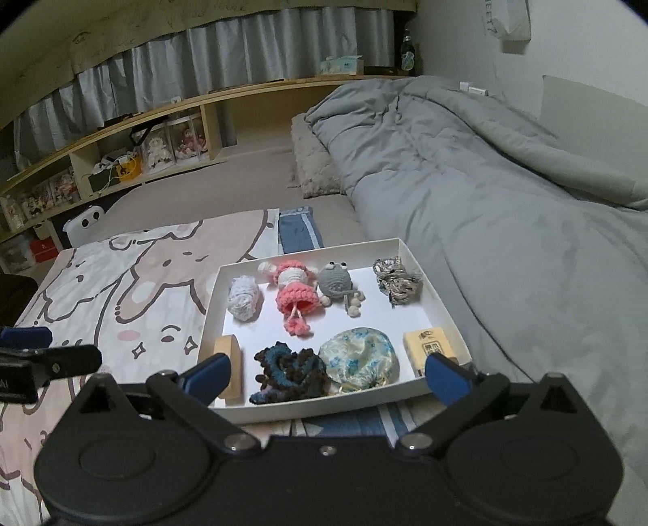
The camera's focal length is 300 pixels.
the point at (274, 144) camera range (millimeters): 1221
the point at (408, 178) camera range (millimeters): 601
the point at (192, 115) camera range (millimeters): 1024
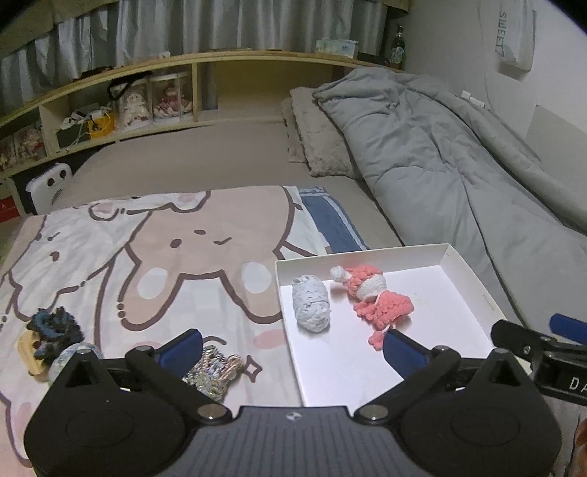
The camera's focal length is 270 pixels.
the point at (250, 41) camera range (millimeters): 937
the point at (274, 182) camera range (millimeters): 681
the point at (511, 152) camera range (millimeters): 493
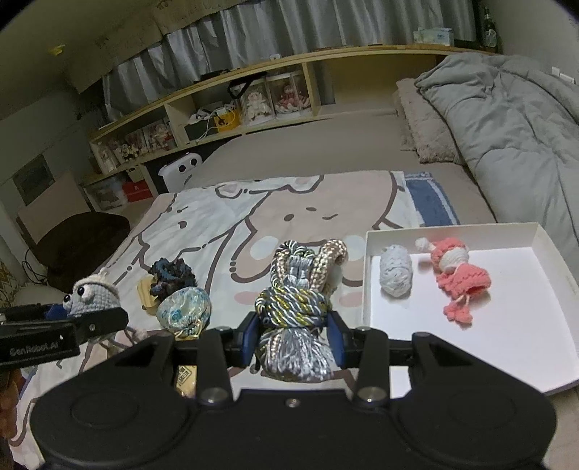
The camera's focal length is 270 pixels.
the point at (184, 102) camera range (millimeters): 1188
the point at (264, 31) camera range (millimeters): 1038
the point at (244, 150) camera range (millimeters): 972
